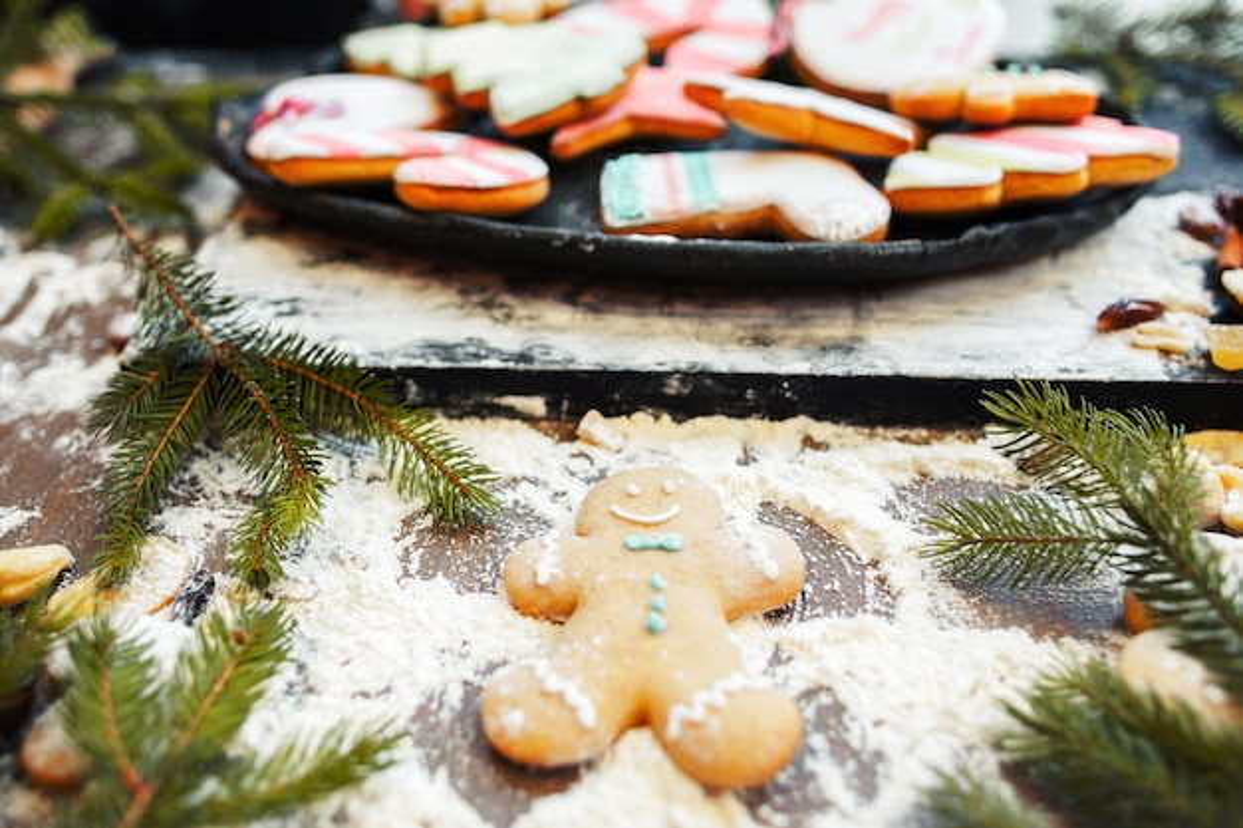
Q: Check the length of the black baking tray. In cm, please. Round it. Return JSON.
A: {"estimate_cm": 28}
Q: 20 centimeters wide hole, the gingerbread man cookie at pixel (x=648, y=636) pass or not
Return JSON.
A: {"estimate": true}
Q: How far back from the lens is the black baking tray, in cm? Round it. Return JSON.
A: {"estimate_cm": 52}
